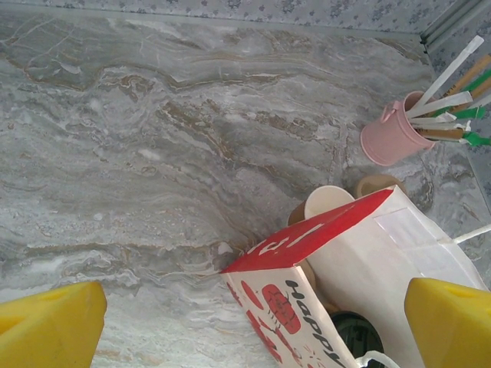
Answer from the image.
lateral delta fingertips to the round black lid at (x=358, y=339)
Probably 12.0 cm right.
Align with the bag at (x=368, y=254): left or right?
Right for the bag at (x=368, y=254).
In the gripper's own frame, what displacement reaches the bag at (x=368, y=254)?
It's 12.3 cm right, 13.2 cm down and 18.8 cm forward.
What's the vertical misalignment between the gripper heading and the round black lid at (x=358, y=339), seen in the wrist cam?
23.0 cm down.
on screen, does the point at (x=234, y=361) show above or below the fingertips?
In the picture, the point at (x=234, y=361) is below the fingertips.
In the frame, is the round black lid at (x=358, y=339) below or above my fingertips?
In the frame, the round black lid at (x=358, y=339) is below the fingertips.
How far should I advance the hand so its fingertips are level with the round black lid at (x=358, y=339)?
16.0 cm.
